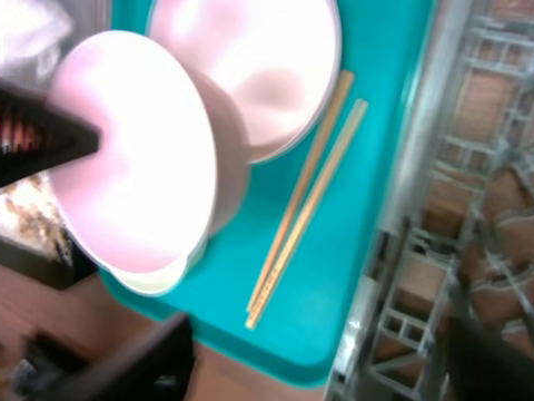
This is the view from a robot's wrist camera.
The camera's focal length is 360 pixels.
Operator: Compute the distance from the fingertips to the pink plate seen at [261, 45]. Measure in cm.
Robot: About 27.4 cm.
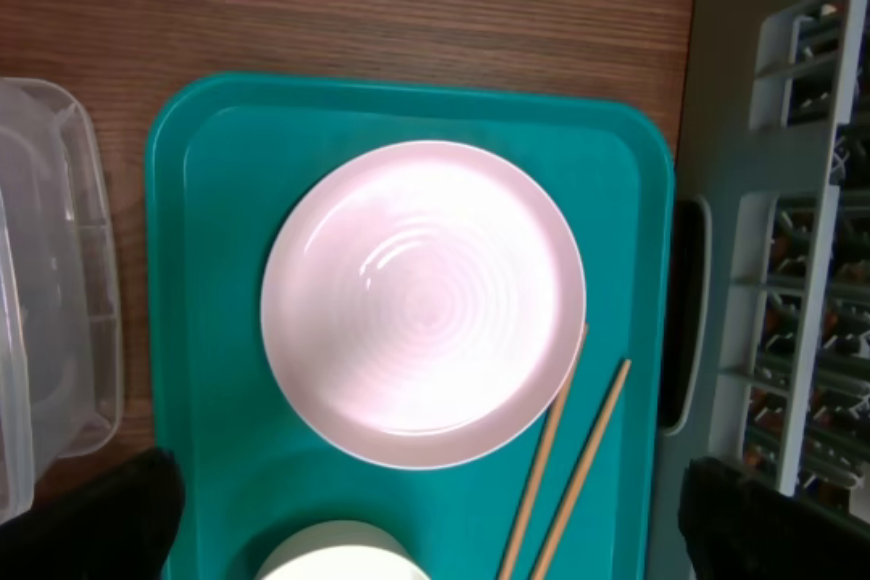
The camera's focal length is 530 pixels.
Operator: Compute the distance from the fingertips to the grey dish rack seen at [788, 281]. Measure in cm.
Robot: About 26.3 cm.
